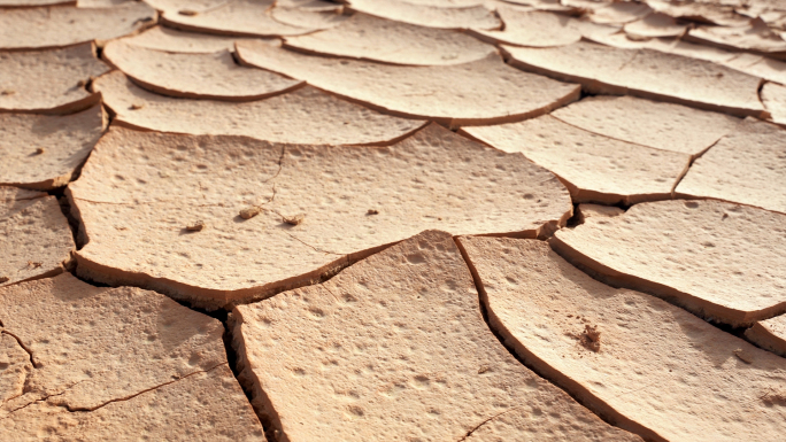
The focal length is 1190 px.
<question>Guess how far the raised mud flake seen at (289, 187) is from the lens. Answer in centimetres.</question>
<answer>Close to 63.9 cm.</answer>
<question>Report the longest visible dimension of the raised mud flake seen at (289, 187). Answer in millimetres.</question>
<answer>I'd put the raised mud flake seen at (289, 187) at 250 mm.</answer>
